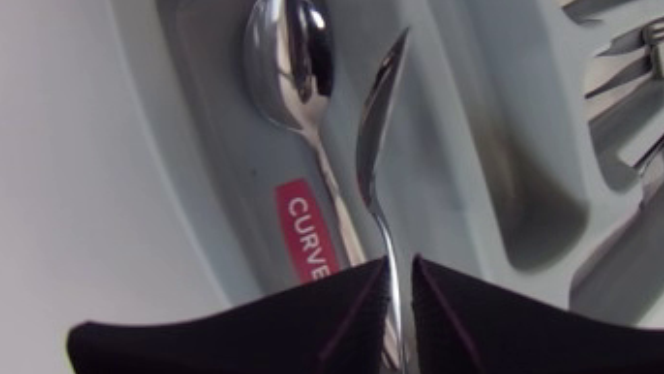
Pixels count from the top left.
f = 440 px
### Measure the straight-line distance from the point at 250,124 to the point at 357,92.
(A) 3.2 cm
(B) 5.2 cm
A

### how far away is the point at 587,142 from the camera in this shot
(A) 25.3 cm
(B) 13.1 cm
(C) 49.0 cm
B

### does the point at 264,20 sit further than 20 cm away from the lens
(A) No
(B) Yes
A

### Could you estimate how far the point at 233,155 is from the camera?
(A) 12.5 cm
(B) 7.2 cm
A

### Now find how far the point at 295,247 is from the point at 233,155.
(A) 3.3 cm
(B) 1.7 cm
A

